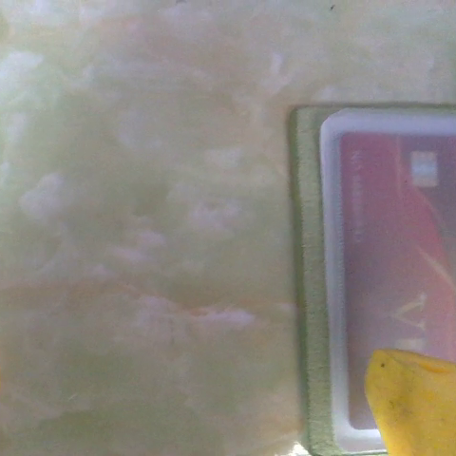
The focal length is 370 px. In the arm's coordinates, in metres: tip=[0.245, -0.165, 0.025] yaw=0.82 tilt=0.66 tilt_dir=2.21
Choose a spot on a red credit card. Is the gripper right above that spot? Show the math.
Red credit card: at (408, 185)
Spot straight below the gripper: (173, 336)
Error right in the picture ≈ 0.075 m
Error up in the picture ≈ 0.047 m
Picture right, in the arm's axes = (cos(yaw), sin(yaw)) = (cos(0.82), sin(0.82)) = (0.682, 0.731)
Picture up, in the arm's axes = (-sin(yaw), cos(yaw)) = (-0.731, 0.682)
Move = error right × picture right + error up × picture up = 0.075 × (0.682, 0.731) + 0.047 × (-0.731, 0.682) = (0.017, 0.087) m
Goal = tip + move = (0.245, -0.165) + (0.017, 0.087) = (0.262, -0.078) m
Length of the move = √(0.017² + 0.087²) = 0.089 m
Lined up (within 0.02 m)? 0.089 ≥ 0.02, so no
